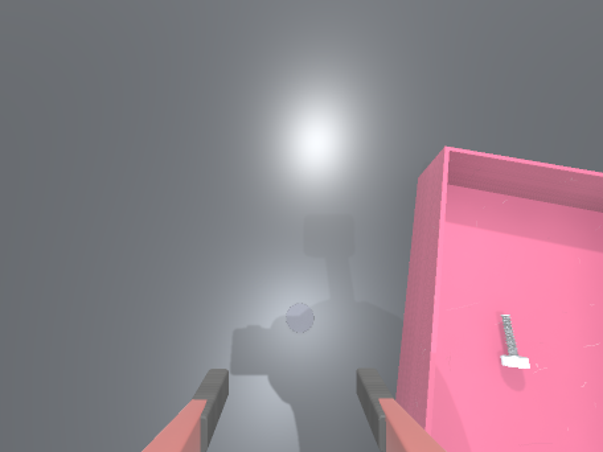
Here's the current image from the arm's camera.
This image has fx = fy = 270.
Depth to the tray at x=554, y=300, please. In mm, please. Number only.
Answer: 202
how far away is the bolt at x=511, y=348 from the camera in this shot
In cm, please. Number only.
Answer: 18.3
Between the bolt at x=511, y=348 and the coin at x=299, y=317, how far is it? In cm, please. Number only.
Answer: 14.3
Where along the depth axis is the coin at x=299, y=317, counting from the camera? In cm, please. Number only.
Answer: 19.6
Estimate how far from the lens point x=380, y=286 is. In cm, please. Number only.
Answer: 20.7
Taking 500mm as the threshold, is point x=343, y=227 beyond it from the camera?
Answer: No
